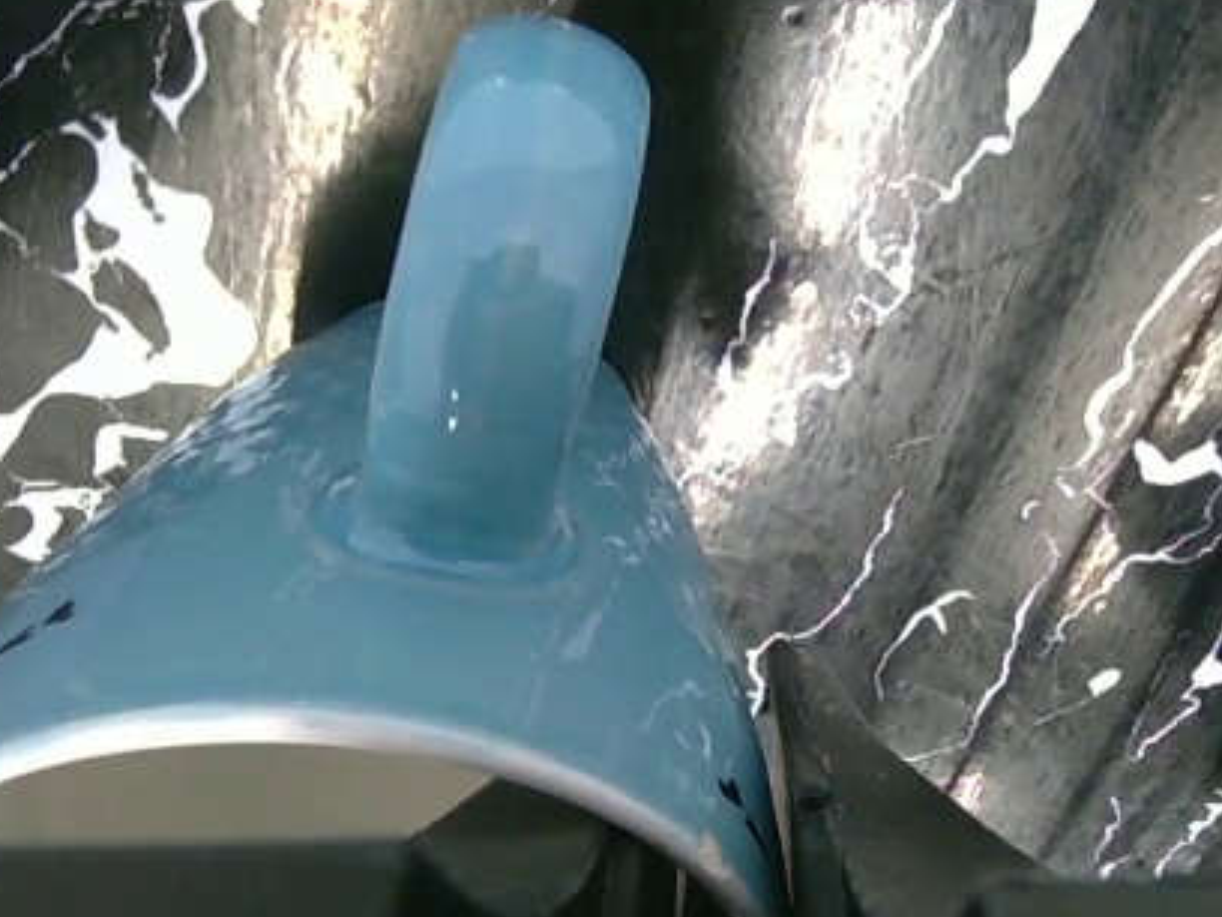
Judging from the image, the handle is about 4.0cm long.
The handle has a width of 1.5cm.
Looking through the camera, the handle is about 7.9cm away.
